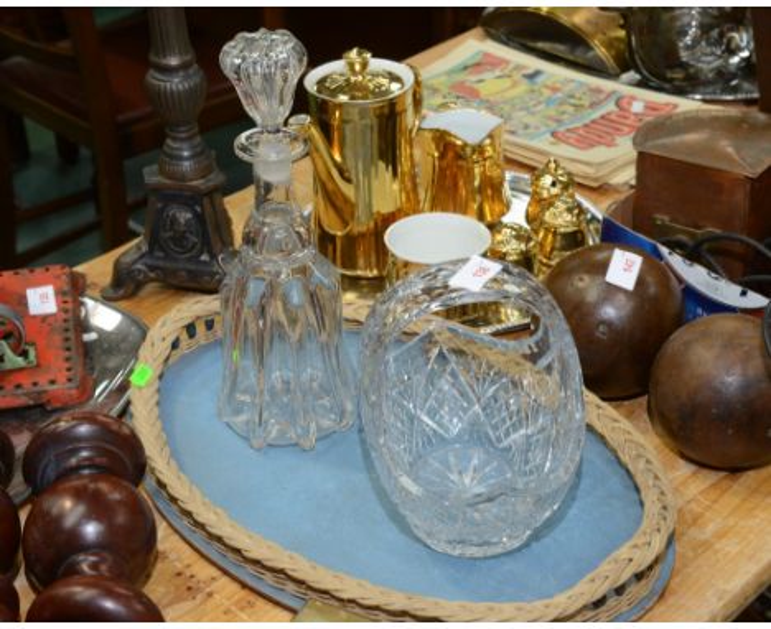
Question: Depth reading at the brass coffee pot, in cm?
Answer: About 133 centimeters.

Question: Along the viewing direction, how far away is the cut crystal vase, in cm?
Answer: About 122 centimeters.

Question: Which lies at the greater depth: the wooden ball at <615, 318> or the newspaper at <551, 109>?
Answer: The newspaper.

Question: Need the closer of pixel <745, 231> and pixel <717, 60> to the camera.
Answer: Pixel <745, 231>.

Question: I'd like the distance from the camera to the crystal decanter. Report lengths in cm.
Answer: About 121 centimeters.

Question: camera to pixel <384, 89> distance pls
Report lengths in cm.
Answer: About 132 centimeters.

